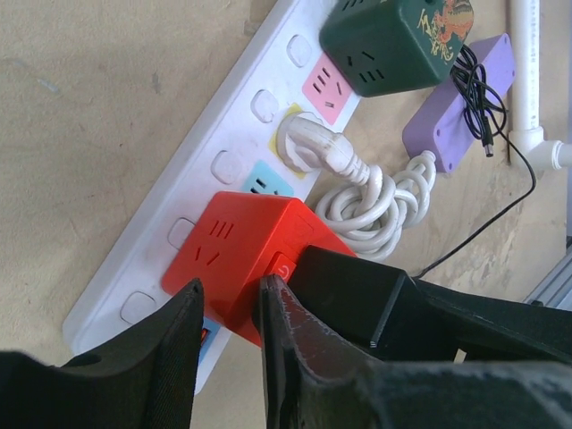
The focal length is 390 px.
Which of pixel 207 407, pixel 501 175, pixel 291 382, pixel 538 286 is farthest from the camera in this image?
pixel 538 286

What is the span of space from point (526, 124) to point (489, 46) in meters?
0.130

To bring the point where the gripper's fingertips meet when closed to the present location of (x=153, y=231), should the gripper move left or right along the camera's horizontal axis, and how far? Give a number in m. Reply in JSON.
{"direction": "left", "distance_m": 0.045}

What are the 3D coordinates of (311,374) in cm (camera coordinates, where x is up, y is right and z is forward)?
(-2.7, 0.4, 6.6)

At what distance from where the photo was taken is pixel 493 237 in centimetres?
49.0

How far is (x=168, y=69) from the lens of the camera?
0.673ft

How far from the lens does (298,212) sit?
157 mm

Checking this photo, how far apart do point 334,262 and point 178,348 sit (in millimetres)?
73

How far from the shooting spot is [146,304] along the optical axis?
18.1cm

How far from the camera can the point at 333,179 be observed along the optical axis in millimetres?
291

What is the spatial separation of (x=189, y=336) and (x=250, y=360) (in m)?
0.170

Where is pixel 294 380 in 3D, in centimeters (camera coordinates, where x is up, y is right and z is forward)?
(-2.6, 0.1, 6.1)

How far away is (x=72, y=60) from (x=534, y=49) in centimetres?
46.8

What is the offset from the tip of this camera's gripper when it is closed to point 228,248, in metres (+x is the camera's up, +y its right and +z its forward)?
(0.011, -0.006, 0.016)

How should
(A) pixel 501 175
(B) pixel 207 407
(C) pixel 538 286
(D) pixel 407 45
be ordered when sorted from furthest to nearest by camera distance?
(C) pixel 538 286 > (A) pixel 501 175 > (B) pixel 207 407 > (D) pixel 407 45

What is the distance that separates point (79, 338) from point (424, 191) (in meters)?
0.250

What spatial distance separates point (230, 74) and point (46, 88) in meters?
0.098

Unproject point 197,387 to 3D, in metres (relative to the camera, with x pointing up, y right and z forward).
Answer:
(-0.096, -0.049, 0.209)

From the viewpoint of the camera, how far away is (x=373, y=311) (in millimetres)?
128

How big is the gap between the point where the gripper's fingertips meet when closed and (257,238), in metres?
0.019

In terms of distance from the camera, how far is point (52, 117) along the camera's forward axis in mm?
172

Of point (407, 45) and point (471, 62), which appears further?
point (471, 62)

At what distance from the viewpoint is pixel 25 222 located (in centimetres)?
16.9

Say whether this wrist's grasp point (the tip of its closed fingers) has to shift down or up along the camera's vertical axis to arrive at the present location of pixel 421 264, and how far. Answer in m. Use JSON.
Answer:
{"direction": "down", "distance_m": 0.024}

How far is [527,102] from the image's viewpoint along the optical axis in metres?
0.455

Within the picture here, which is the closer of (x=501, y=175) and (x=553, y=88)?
(x=501, y=175)

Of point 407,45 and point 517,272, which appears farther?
point 517,272
